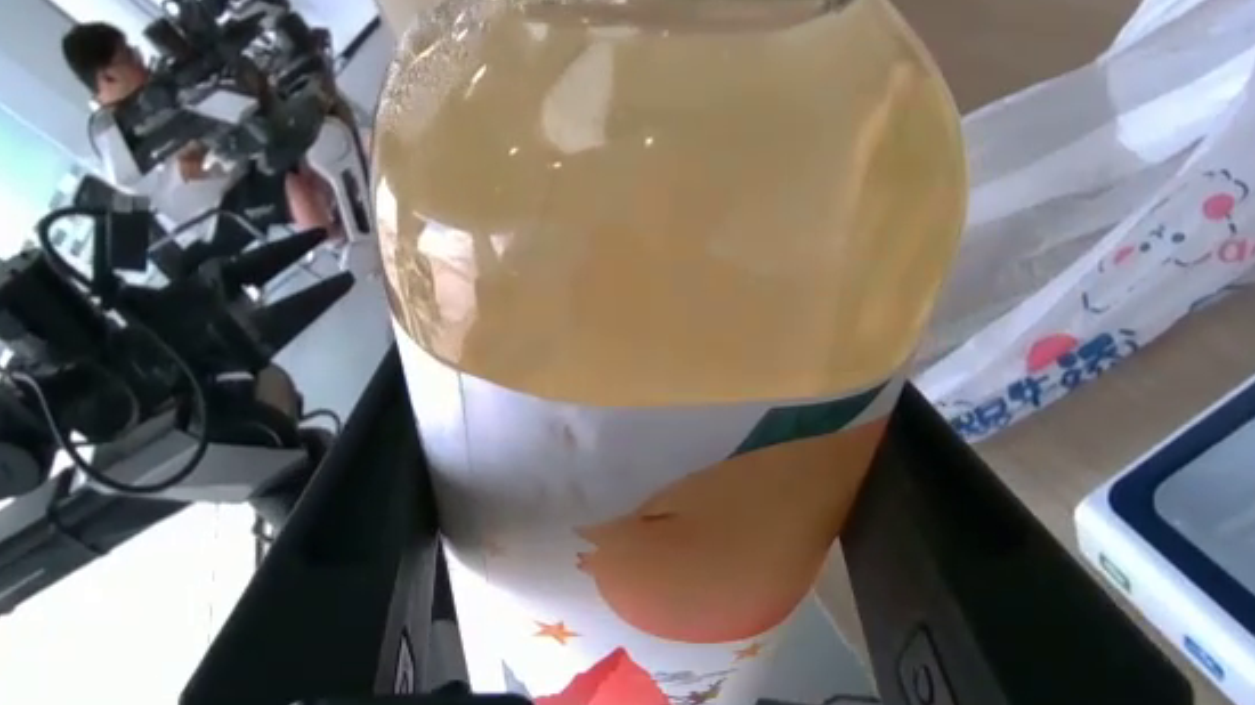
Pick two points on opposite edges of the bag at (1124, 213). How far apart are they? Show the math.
Actual span ≈ 15.9 cm
Endpoints: (1048, 82), (1185, 316)
Span in pixels = √((1185 − 1048)² + (316 − 82)²) = 271 px
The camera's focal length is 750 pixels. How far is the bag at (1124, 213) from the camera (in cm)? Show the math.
Distance from the camera = focal length × actual span / span in pixels = 750 × 15.9 / 271 = 44.0 cm
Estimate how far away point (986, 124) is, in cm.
47.5
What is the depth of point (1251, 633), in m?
0.283
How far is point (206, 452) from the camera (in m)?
0.491
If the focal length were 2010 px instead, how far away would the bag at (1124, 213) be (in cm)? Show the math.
Distance from the camera = focal length × actual span / span in pixels = 2010 × 15.9 / 271 = 117.9 cm
